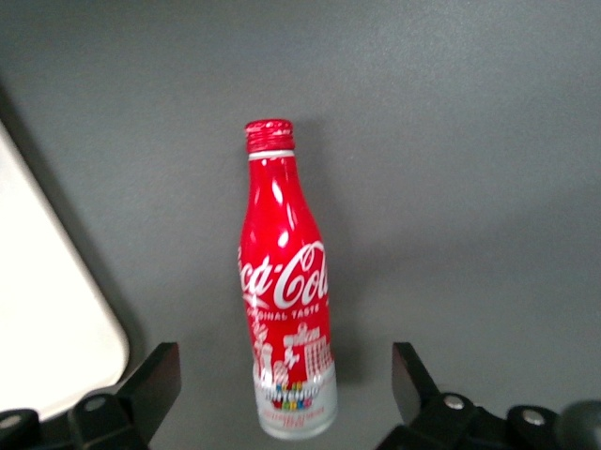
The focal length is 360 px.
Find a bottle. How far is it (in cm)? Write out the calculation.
Pixel: (280, 252)
Endpoints: (241, 283), (326, 275)
Apparent size = √((326 − 241)² + (283 − 275)²) = 85 px
Real size ≈ 4.9 cm
Depth = focal length × real size / apparent size = 360 × 4.9 / 85 = 20.8 cm
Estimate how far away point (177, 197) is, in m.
0.24
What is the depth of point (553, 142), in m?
0.23
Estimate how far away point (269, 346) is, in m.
0.21
